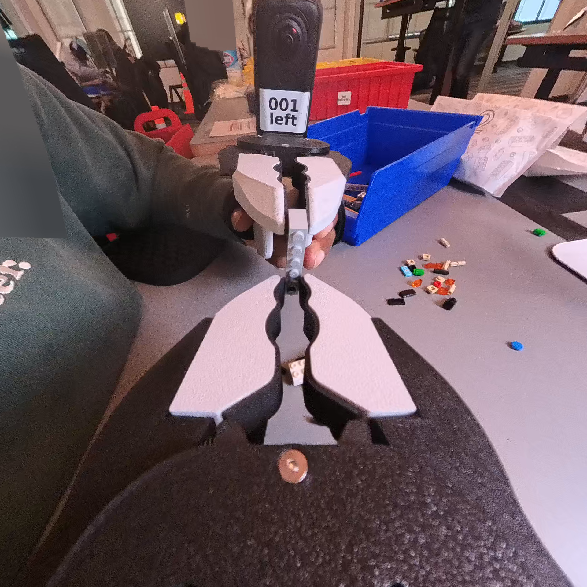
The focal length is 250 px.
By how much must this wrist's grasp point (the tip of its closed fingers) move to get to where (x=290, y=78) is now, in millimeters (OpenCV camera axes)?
(-2, -149, 36)

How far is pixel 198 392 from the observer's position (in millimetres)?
68

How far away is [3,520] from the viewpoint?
0.14 metres

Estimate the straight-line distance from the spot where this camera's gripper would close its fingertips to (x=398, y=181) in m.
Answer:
0.24

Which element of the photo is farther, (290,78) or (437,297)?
(437,297)

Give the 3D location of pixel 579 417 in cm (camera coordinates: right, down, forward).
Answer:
(20.6, 8.9, 17.7)

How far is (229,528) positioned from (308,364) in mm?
42

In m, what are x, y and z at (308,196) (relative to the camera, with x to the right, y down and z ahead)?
(0.007, -0.047, 0.119)

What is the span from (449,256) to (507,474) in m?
0.23

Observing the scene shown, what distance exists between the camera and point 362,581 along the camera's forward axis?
3.7 centimetres

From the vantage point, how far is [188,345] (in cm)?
8.3

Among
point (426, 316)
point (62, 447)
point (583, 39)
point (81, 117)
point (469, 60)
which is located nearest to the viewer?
point (62, 447)

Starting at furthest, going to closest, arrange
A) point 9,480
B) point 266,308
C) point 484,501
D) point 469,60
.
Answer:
point 469,60 → point 9,480 → point 266,308 → point 484,501

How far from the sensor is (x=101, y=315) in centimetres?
21.6

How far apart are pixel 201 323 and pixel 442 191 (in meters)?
0.49

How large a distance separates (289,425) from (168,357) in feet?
0.46

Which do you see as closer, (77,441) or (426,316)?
(77,441)

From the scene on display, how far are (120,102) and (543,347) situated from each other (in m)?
4.29

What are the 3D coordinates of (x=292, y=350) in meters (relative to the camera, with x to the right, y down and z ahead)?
(-0.001, 0.054, 0.233)

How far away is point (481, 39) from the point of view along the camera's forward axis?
2502 millimetres

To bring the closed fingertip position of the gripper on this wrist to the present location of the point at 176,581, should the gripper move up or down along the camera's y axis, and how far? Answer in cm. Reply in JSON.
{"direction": "down", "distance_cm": 5.1}

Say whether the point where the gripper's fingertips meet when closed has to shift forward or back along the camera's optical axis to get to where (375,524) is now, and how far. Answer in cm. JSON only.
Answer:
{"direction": "back", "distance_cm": 10.2}

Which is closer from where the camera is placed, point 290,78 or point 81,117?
point 290,78

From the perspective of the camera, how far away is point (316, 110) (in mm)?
740

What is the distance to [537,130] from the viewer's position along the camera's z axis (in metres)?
0.36

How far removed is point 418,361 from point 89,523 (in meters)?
0.09

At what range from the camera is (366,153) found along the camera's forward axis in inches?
20.91
